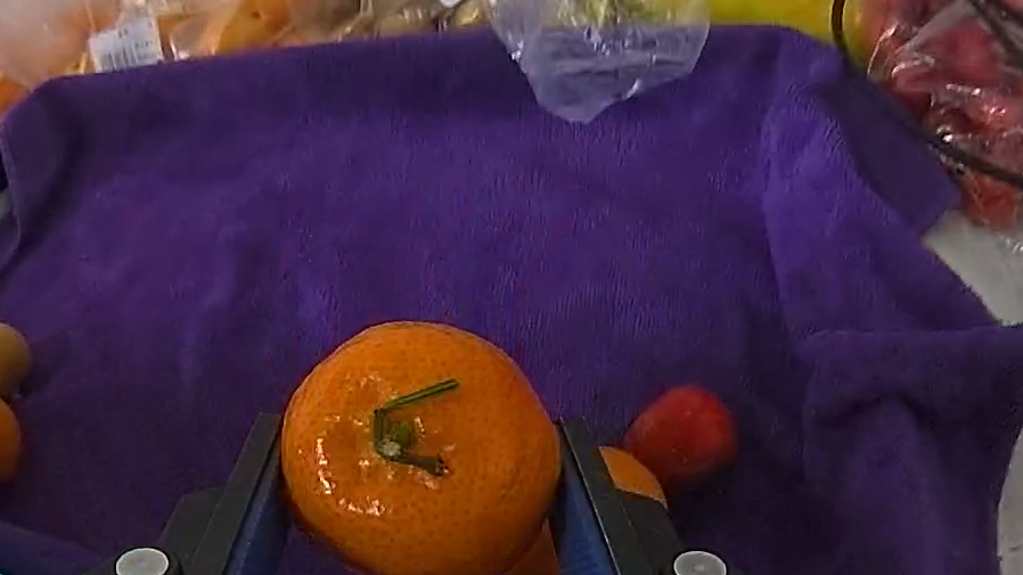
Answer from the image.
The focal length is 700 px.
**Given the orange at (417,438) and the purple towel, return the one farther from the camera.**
purple towel

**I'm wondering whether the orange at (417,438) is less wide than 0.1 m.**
Yes

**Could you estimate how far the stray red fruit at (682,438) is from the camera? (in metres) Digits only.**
0.137

